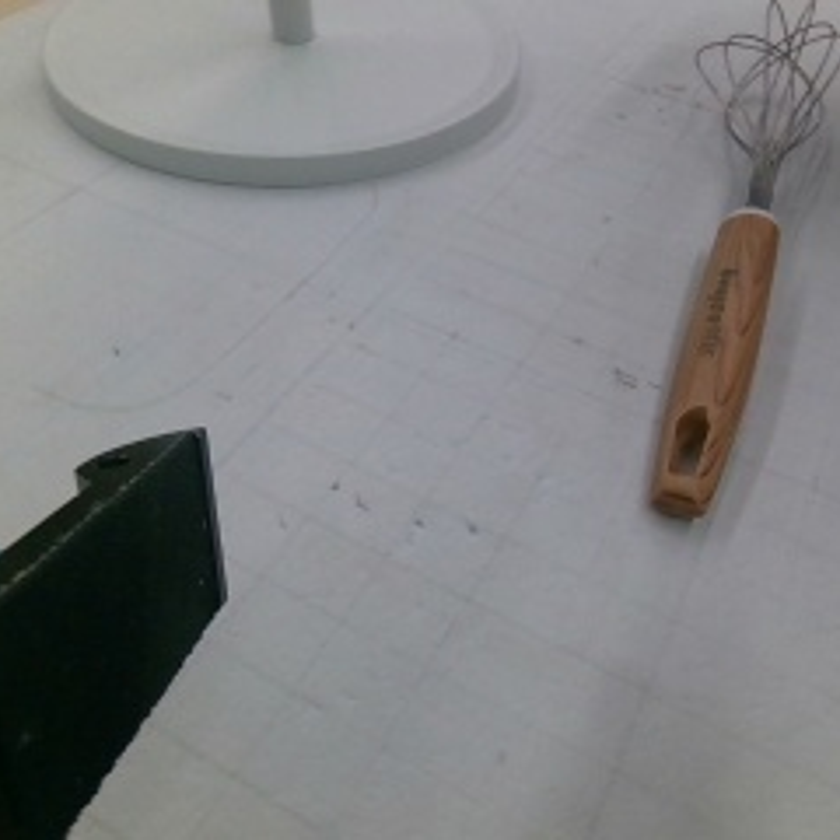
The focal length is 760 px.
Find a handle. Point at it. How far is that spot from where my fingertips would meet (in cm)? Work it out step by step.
Where the fingertips would meet: at (572, 470), depth ≈ 11.4 cm
Handle: at (726, 320), depth ≈ 23.3 cm
Ahead = object depth - fingertip depth = 23.3 - 11.4 = 11.9 cm
Right of the fingertips ≈ 5.7 cm
Down from the fingertips ≈ -3.8 cm
Total distance = √(ahead² + right² + down²) = √(11.9² + 5.7² + (-3.8)²) = 13.7 cm
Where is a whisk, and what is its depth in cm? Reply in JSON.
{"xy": [768, 71], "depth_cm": 40.0}
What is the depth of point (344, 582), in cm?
19.0
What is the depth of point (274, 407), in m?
0.22
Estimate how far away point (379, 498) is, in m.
0.21
